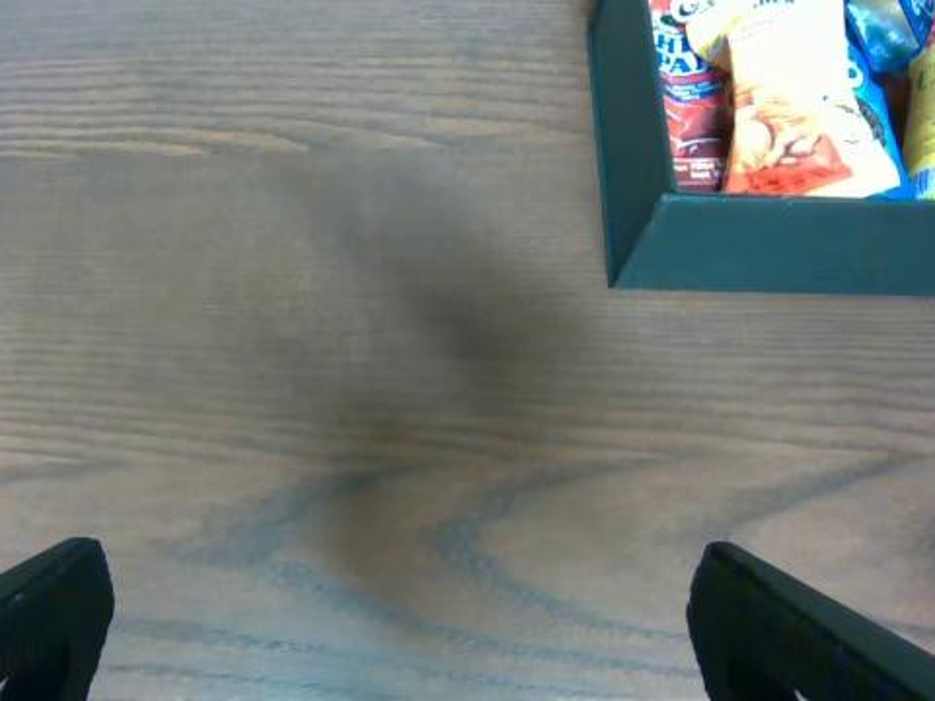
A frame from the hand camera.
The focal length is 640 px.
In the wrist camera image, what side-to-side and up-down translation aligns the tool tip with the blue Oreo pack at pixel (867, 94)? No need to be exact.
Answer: right by 205 mm, then up by 53 mm
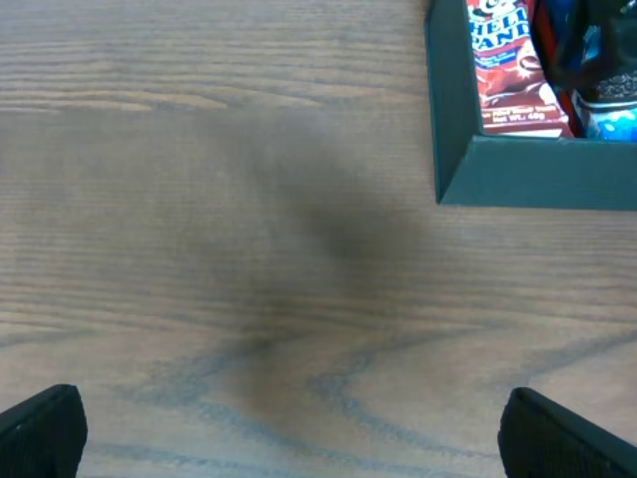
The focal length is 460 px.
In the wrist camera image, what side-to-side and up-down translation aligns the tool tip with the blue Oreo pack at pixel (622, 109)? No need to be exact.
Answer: right by 195 mm, then up by 31 mm
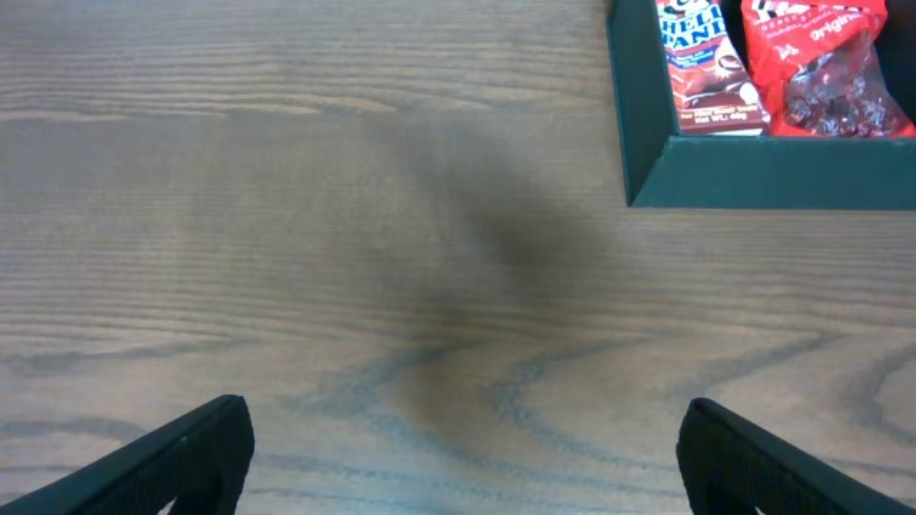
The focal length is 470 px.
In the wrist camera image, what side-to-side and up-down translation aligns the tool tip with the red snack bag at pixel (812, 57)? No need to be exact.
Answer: right by 239 mm, then up by 57 mm
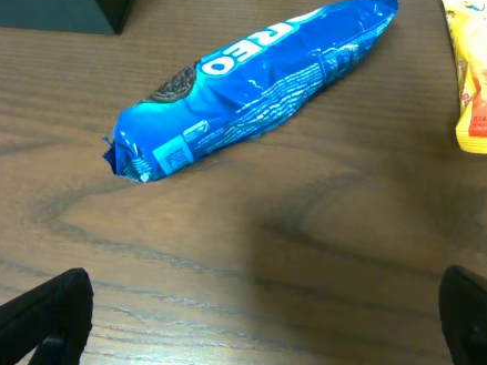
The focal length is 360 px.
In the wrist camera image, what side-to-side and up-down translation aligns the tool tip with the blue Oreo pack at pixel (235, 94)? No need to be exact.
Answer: left by 14 mm, then up by 25 mm
